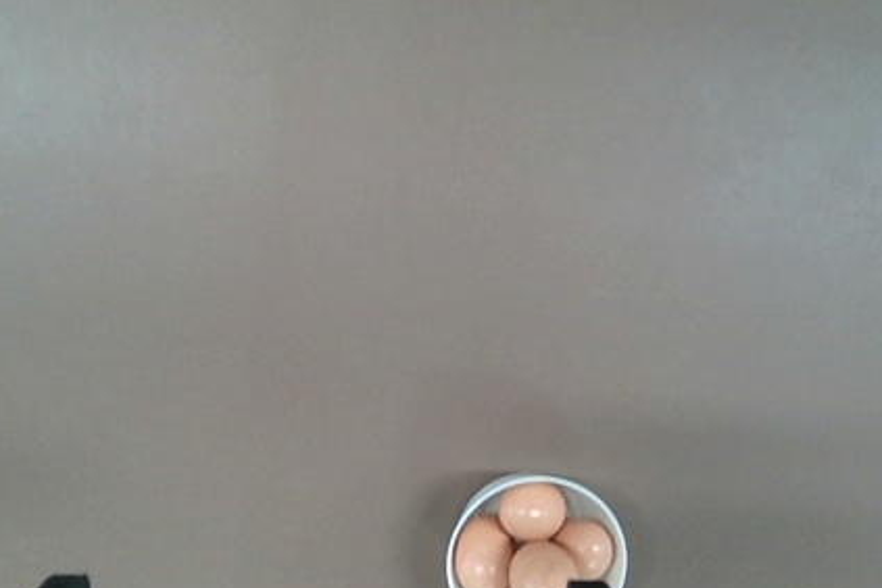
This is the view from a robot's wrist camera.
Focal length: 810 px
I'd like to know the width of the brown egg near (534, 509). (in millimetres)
44mm
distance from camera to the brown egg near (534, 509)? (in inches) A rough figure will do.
20in
